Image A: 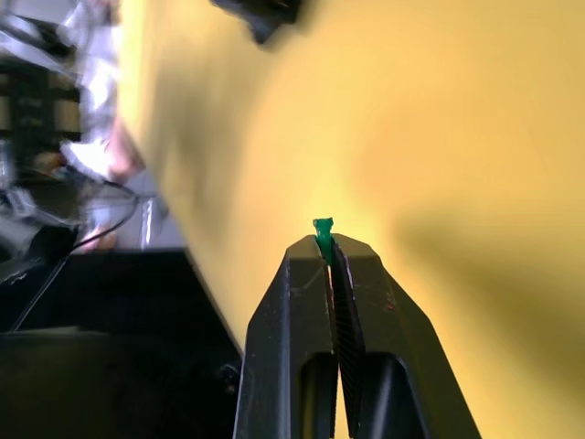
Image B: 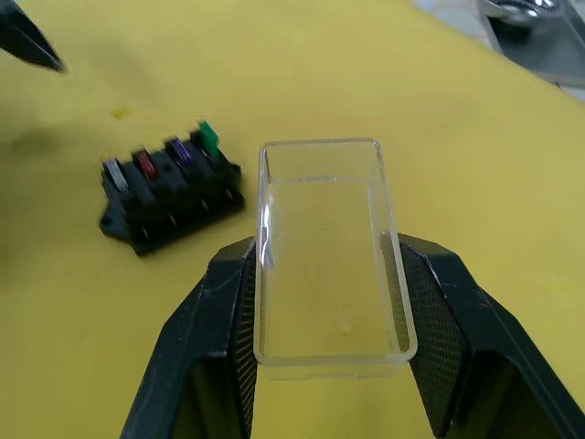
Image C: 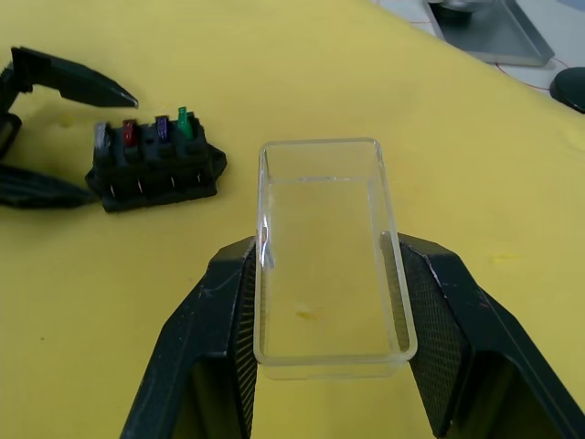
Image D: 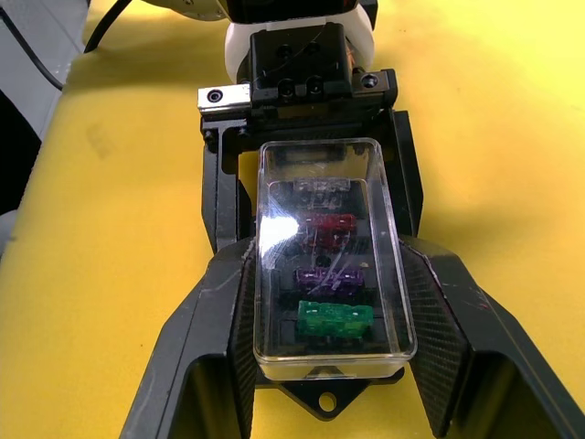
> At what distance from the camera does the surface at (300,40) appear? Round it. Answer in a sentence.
It's about 13 centimeters away.
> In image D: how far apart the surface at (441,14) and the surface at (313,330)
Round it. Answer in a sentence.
That's roughly 22 centimeters.
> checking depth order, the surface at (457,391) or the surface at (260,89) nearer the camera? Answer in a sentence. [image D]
The surface at (457,391) is closest.
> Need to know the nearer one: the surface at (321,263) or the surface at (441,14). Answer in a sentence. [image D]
The surface at (321,263) sits closer.
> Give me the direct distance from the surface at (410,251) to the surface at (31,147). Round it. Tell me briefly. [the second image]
approx 24 centimeters
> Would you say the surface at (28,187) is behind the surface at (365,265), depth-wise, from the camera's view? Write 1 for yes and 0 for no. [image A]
1
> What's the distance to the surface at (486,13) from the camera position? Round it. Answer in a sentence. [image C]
It's 45 centimeters away.
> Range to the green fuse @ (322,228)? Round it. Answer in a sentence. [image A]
I'd estimate 10 centimeters.
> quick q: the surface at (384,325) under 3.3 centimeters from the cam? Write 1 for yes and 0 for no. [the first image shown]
0
